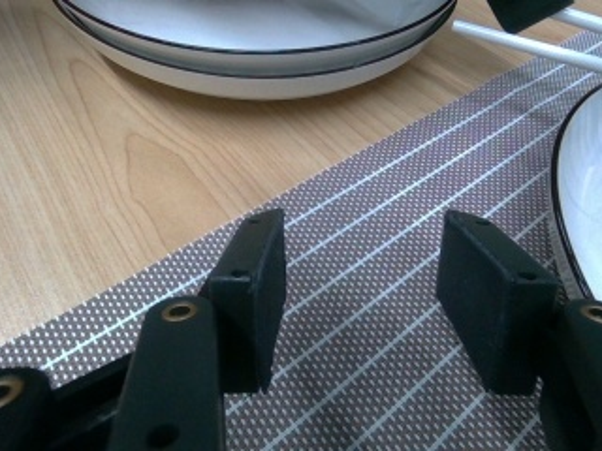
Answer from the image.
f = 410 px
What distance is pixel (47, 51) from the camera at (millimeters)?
It's roughly 193 mm from the lens.
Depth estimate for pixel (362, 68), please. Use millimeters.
Around 144 mm.
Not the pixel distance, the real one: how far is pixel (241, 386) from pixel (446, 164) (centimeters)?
I get 12 cm.
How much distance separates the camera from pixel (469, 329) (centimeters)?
8 cm.
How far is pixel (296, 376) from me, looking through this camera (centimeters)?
Its depth is about 11 cm.
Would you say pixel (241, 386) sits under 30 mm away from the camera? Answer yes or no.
No
